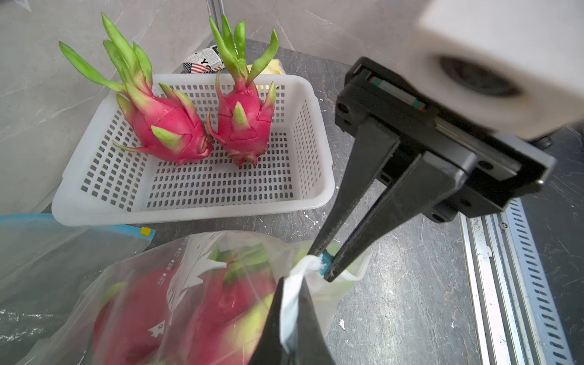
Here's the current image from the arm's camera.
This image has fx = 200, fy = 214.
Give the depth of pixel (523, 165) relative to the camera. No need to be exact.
9 cm
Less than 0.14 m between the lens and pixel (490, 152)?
yes
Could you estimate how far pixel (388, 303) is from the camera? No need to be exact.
31 cm
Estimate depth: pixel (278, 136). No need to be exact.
45 cm
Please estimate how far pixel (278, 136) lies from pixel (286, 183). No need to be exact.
11 cm
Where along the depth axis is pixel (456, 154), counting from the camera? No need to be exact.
9 cm
